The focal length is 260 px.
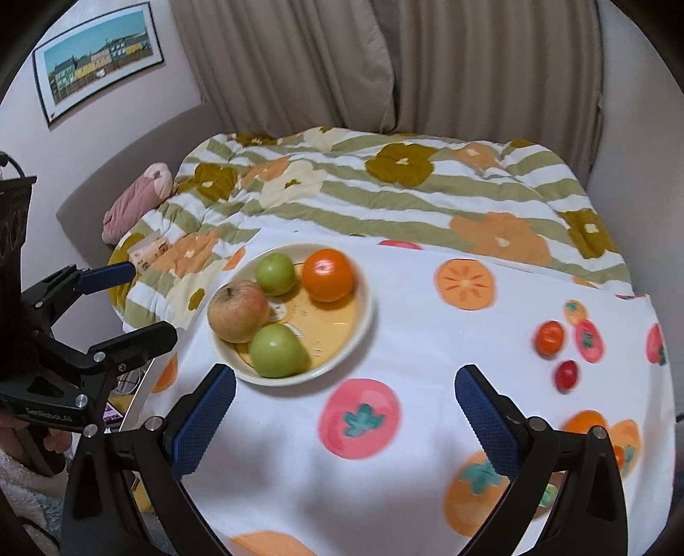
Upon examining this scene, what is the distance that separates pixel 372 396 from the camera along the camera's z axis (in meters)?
0.241

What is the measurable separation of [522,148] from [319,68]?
0.980 m

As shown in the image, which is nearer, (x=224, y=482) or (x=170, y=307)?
(x=224, y=482)

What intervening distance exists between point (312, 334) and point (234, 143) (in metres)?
1.266

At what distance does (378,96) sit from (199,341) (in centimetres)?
110.0

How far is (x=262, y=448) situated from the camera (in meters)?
0.219

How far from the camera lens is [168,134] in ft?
3.046

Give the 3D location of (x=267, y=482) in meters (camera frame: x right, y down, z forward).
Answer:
(-0.072, 0.183, 0.196)

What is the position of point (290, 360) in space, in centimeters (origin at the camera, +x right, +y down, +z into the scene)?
(-4.9, 6.4, 23.6)

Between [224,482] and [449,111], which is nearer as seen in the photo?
[224,482]

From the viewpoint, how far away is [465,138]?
1009 millimetres

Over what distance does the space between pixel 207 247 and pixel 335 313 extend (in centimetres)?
65.2

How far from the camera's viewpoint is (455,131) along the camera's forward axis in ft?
3.289

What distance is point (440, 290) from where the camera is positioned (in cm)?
30.5

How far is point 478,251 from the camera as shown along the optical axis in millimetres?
557

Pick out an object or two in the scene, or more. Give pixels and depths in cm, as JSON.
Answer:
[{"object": "bowl", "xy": [363, 300], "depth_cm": 28.8}, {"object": "loose small tomatoes", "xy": [550, 338], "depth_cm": 21.0}]

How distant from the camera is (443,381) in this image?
0.237 metres

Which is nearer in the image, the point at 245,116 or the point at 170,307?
the point at 170,307
